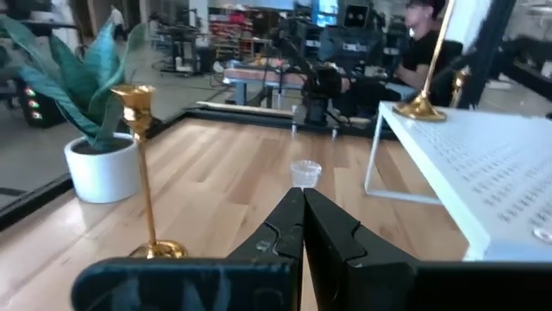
Give me the range from the camera to the point at x=452, y=209. No need to be exact. Answer in a sentence.
The distance between the camera and the point at x=452, y=209 comes out to 172 mm.
Work out whether the point at x=216, y=92 or the point at x=405, y=107 is the more distant one. Answer in a sentence.
Of the point at x=216, y=92 and the point at x=405, y=107, the one farther from the camera is the point at x=216, y=92.
Find the distance between the point at x=40, y=133 and the camera. No need to be exact. Answer in a sentence.
The point at x=40, y=133 lies at roughly 2792 mm from the camera.
Could you tell me how far apart the point at x=216, y=92 and the point at x=235, y=212 really are? No need to be exact. Answer in a sentence.
The Euclidean distance from the point at x=216, y=92 to the point at x=235, y=212 measures 3078 mm.
What's the as-the-crow-flies distance from the point at x=246, y=216 to the point at x=405, y=107? No need to be exact. Answer in a sentence.
Between the point at x=246, y=216 and the point at x=405, y=107, the distance is 259 mm.
